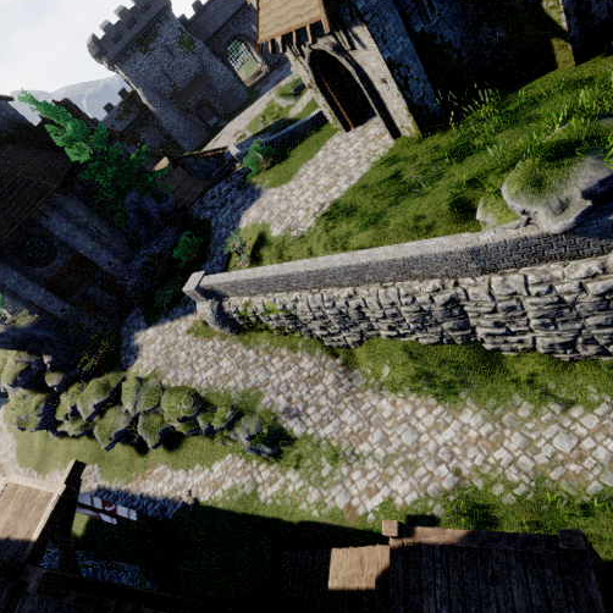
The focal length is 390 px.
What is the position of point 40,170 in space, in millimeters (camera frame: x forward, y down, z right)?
(20876, -7639, -14884)

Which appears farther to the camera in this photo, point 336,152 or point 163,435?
point 163,435

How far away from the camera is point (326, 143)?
17.2 m

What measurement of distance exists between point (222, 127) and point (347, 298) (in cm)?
4800

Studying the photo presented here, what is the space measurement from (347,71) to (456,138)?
622 centimetres

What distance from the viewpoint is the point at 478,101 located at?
1212cm

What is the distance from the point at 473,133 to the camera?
37.4 feet

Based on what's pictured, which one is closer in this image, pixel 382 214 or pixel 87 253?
pixel 382 214

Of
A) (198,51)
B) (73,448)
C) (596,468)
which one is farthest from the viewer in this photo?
(198,51)

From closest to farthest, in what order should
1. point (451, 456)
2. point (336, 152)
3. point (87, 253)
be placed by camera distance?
point (451, 456) < point (336, 152) < point (87, 253)

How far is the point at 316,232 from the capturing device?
1379 cm

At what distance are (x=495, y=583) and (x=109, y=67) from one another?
2614 inches

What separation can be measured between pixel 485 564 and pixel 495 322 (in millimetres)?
5599

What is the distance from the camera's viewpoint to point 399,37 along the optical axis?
10.9 m

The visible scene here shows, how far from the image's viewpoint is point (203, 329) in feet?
62.2

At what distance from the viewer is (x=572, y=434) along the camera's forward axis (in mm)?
10031

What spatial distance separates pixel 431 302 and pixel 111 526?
17138 mm

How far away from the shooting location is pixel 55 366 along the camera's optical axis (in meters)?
21.5

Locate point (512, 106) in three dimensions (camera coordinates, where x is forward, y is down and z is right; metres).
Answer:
(11.07, -5.70, 5.83)

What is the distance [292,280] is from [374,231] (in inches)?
129

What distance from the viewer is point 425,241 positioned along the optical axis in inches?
398

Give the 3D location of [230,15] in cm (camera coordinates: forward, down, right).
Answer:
(5178, -4054, -1065)

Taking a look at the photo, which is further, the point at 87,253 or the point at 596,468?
the point at 87,253
